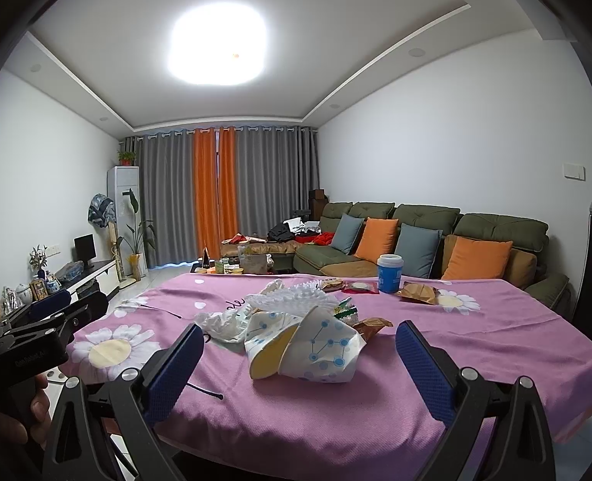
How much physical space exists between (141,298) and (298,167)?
13.123ft

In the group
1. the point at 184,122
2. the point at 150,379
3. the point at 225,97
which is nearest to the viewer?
the point at 150,379

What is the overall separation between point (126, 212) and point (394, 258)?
3750 millimetres

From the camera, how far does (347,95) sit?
267.8cm

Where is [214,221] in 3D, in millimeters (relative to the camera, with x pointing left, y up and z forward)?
(1373, 329, 3826)

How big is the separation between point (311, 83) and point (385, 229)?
6.856ft

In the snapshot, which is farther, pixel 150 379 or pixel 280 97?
pixel 280 97

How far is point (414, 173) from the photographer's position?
2.05m

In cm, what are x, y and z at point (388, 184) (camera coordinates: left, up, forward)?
(-102.7, 64.6, 246.1)

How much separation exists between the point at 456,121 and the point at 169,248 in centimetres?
423.8

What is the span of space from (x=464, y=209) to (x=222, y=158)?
140.98 inches

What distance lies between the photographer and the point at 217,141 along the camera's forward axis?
367.5 centimetres

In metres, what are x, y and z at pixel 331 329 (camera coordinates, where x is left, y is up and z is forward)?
(-0.039, -0.098, 0.245)

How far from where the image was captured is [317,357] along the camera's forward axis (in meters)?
0.22

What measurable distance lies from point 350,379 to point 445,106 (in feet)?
7.46

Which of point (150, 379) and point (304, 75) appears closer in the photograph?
point (150, 379)

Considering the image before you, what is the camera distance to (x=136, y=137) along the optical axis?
10.356 ft

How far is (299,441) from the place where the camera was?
14.5 cm

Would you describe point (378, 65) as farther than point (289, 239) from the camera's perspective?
No

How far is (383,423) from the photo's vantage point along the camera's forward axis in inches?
6.11

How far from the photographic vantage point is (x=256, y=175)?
3.95m

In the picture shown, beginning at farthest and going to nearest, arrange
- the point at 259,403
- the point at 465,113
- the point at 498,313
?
the point at 465,113 > the point at 498,313 > the point at 259,403

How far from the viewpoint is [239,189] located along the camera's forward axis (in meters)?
3.89
